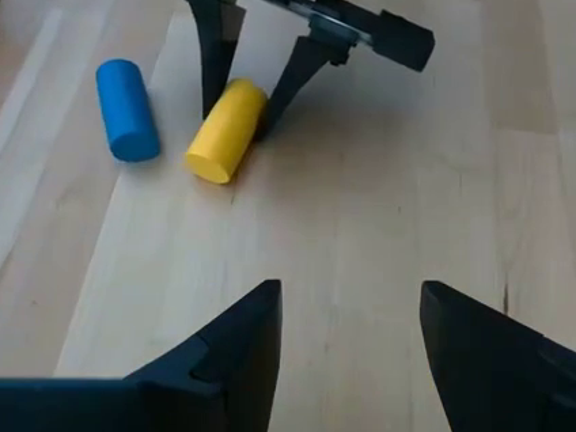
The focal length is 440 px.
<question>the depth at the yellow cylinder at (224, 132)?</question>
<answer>26.2 centimetres</answer>
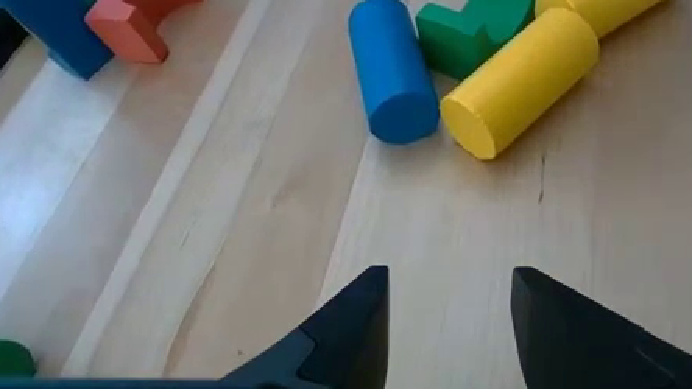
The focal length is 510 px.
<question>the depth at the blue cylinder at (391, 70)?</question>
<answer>19.6 centimetres</answer>
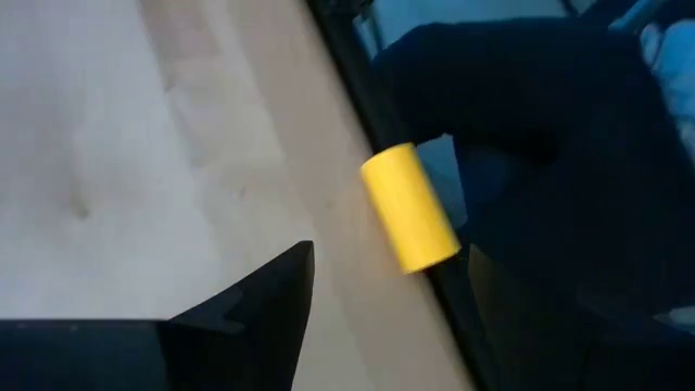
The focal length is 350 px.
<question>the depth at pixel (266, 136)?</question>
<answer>19.4 centimetres</answer>
